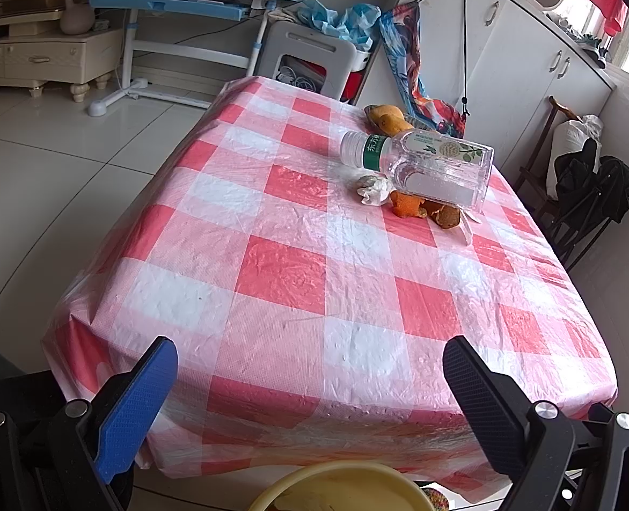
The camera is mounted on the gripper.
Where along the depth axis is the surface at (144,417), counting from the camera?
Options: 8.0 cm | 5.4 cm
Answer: 8.0 cm
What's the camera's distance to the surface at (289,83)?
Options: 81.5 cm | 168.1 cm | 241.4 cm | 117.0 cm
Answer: 117.0 cm
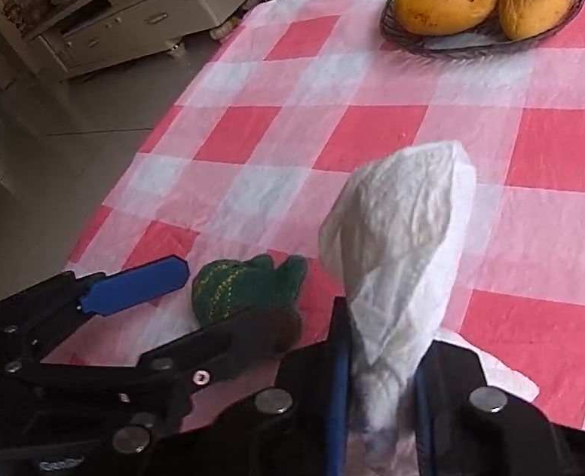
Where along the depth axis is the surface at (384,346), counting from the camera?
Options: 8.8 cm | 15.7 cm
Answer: 8.8 cm
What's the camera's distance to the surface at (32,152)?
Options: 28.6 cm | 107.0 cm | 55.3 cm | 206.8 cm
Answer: 206.8 cm
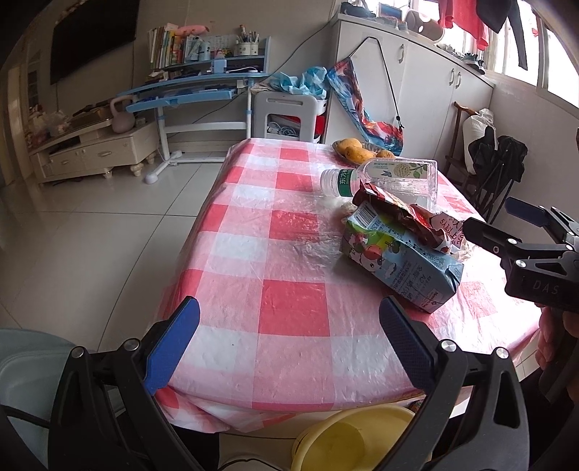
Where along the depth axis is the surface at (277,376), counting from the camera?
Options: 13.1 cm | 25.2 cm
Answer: 13.1 cm
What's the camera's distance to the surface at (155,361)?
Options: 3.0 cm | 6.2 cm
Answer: 6.2 cm
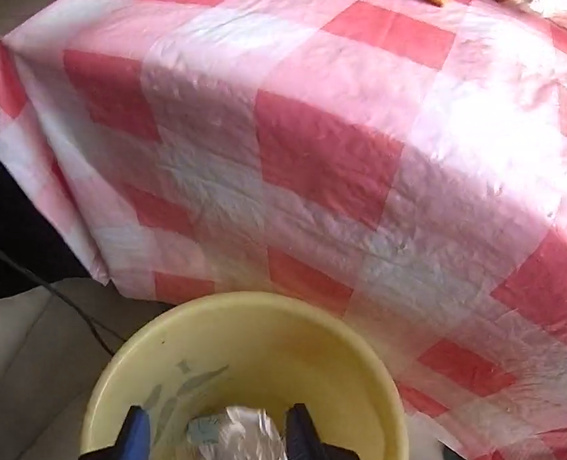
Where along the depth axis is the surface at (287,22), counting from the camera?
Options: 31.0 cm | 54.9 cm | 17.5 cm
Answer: 17.5 cm
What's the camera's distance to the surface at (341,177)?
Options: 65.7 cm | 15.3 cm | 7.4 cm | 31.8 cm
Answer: 15.3 cm
